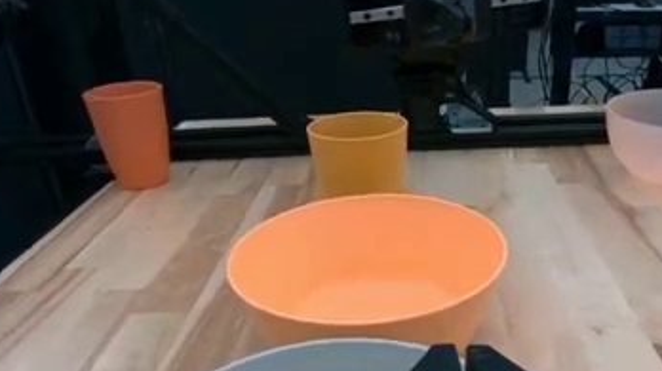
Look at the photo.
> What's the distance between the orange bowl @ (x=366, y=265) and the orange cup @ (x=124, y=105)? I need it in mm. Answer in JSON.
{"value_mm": 352}
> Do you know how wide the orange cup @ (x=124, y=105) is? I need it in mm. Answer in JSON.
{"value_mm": 69}
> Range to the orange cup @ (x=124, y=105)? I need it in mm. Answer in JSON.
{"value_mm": 628}
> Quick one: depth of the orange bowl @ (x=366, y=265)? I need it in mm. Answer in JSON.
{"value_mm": 453}
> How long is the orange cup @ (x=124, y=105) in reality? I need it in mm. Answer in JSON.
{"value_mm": 120}
